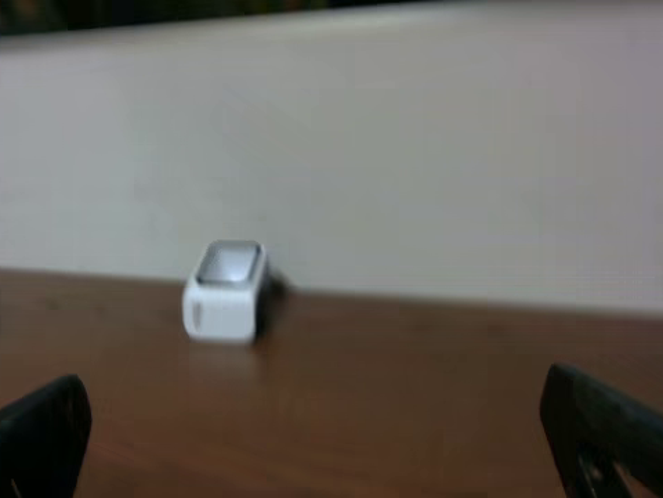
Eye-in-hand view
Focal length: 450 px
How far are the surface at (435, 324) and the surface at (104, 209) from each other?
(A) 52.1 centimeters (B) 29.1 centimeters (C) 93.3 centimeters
A
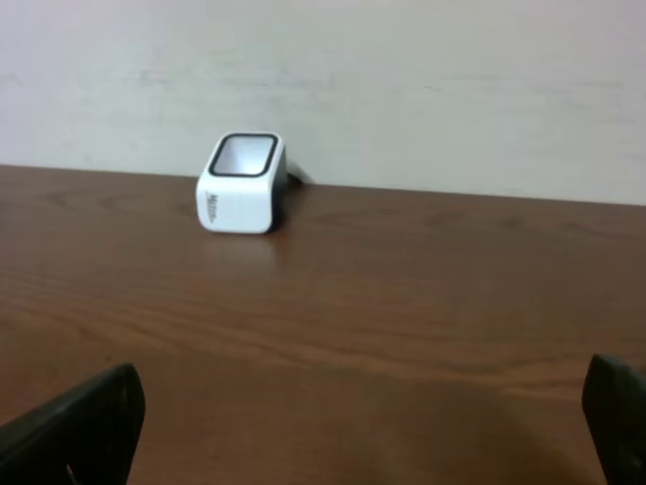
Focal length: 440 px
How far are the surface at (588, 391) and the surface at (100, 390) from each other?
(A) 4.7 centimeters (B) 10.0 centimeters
B
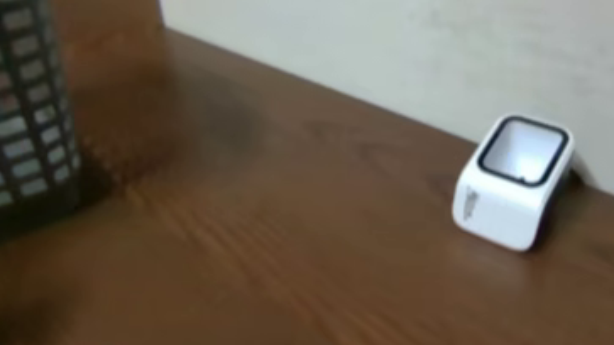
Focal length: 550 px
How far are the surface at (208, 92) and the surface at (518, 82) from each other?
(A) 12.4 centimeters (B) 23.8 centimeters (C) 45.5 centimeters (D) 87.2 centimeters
C
